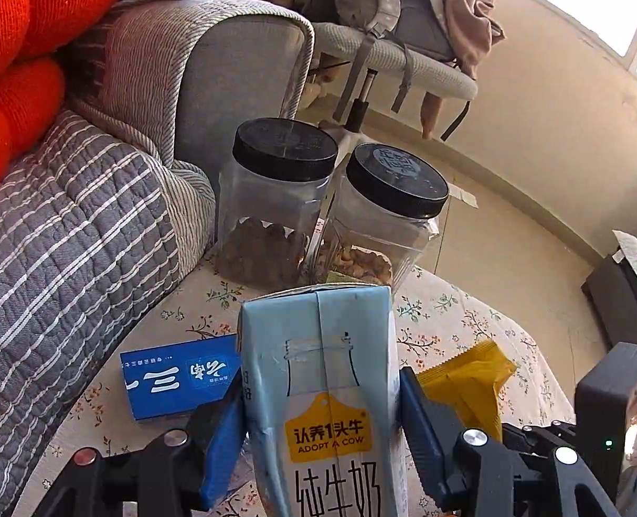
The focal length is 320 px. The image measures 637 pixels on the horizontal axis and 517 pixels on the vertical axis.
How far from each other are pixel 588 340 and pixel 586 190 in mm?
869

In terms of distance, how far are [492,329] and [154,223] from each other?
424mm

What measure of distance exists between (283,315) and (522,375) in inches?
15.74

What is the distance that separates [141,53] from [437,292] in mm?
431

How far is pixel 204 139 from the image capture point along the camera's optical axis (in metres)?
0.287

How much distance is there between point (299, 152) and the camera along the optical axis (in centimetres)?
25.6

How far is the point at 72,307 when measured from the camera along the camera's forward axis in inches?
7.22

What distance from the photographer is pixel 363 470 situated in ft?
0.294

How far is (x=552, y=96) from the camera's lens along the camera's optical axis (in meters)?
1.114

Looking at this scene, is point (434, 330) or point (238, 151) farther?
point (434, 330)

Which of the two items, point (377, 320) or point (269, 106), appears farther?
point (269, 106)

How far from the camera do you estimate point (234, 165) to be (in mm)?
264

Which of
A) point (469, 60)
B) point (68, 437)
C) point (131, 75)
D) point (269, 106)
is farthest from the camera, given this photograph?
point (469, 60)

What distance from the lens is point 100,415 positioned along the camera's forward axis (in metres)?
0.201

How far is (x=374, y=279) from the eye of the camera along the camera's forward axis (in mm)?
324

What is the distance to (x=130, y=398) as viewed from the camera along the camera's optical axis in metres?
0.188

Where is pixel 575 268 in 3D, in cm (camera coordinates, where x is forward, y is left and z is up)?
(126.8, -130.5, -0.8)

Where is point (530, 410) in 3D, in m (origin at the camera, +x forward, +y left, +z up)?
(0.311, -0.269, -0.184)

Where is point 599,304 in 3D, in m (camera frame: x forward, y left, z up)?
(1.005, -1.225, -0.155)

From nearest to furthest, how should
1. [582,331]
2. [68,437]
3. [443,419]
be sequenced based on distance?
[443,419] → [68,437] → [582,331]

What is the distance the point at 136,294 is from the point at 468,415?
292 mm

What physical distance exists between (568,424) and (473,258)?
0.895 meters
